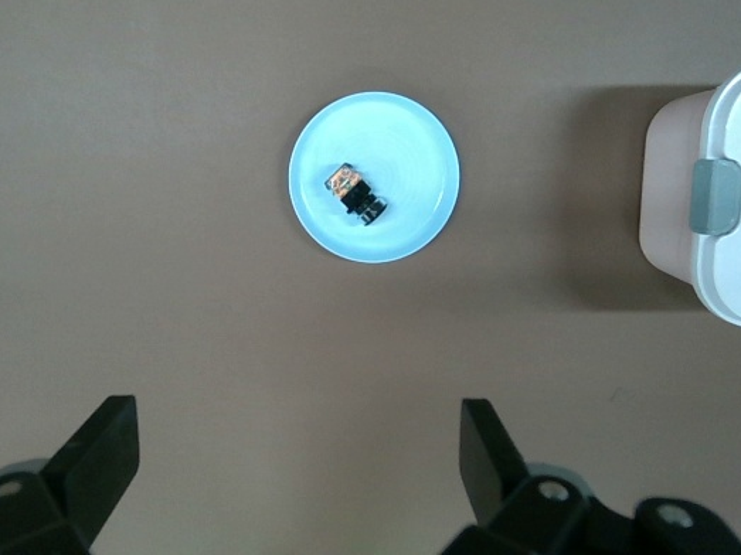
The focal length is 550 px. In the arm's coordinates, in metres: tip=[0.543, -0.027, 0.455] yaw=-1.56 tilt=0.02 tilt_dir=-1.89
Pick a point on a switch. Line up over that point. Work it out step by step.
Switch: pixel (353, 193)
Going straight down, the gripper lands at: (316, 240)
Gap right in the picture ~ 0.041 m
Gap up in the picture ~ 0.052 m
Picture right, in the arm's axes = (cos(yaw), sin(yaw)) = (cos(-1.56), sin(-1.56)) = (0.011, -1.000)
Picture up, in the arm's axes = (-sin(yaw), cos(yaw)) = (1.000, 0.011)
Move = gap right * picture right + gap up * picture up = 0.041 * (0.011, -1.000) + 0.052 * (1.000, 0.011) = (0.052, -0.040) m
New position = tip + move = (0.543, -0.027) + (0.052, -0.040) = (0.595, -0.067) m
Distance to move = sqrt(0.052**2 + (-0.040)**2) = 0.066 m
Lined up before the move (within 0.02 m)? 0.066 >= 0.02, so no
